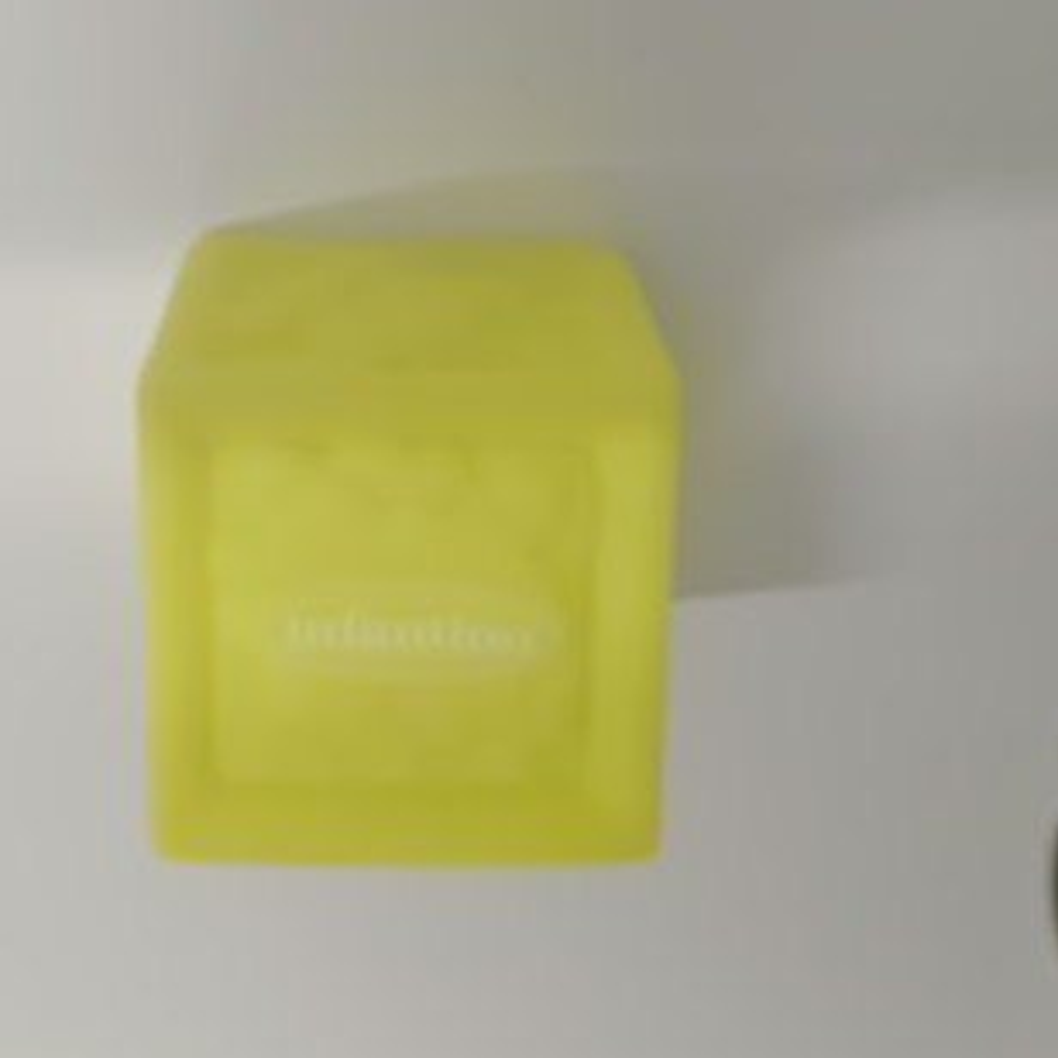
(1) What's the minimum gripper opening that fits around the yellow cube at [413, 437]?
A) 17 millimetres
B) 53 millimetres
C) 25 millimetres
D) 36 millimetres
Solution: B
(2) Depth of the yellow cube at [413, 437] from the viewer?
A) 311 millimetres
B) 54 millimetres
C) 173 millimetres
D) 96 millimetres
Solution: C
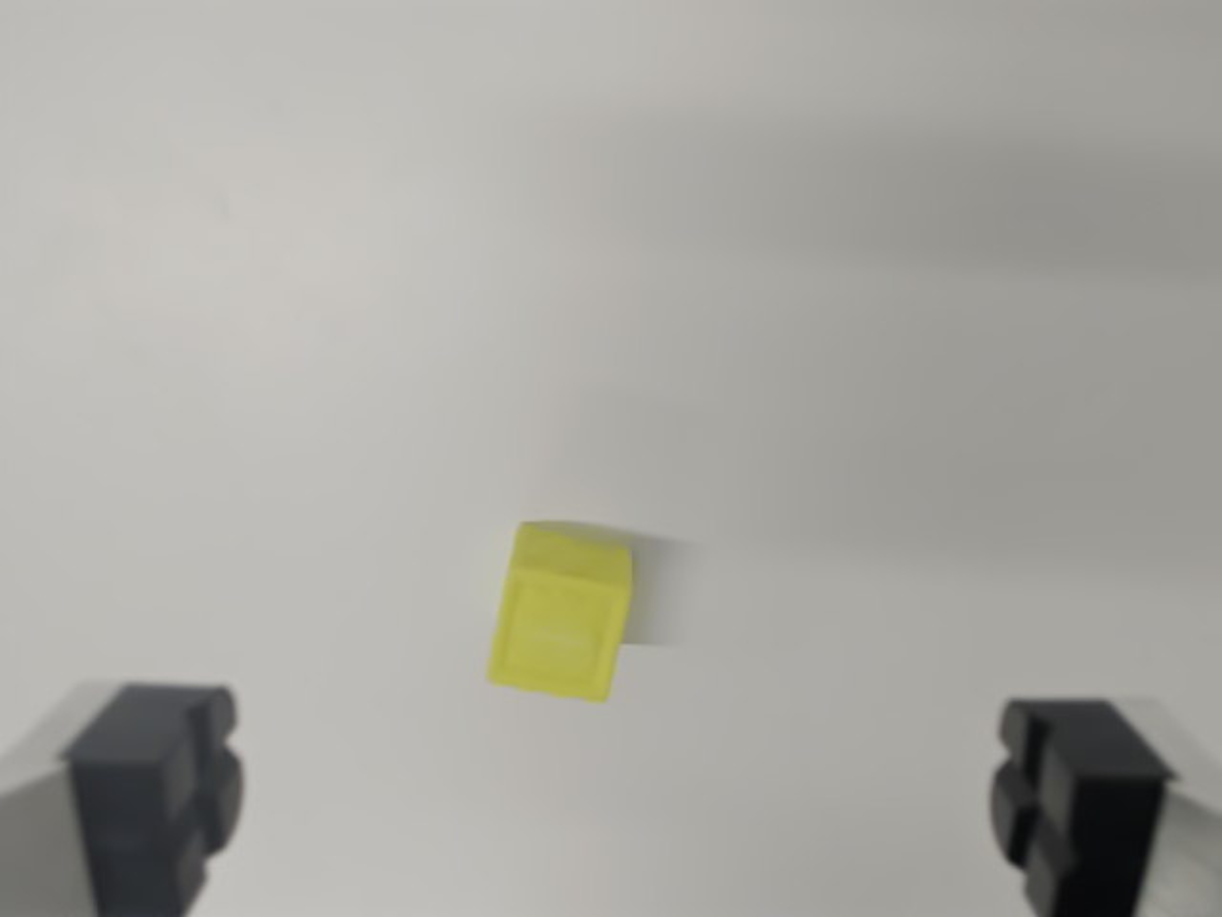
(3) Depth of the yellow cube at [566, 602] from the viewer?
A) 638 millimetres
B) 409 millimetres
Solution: B
